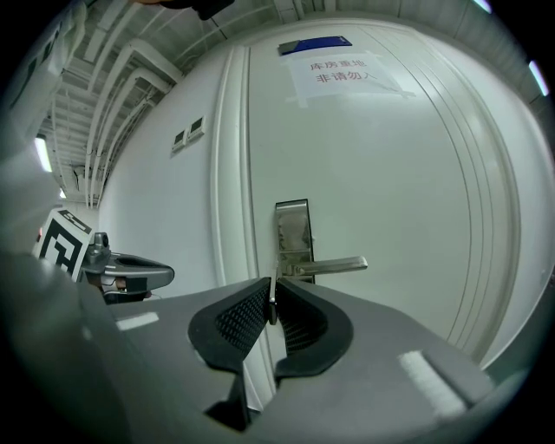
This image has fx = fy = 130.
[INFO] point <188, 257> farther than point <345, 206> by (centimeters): 14.0
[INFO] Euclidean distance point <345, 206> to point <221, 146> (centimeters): 34.5
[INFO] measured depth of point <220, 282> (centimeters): 29.4
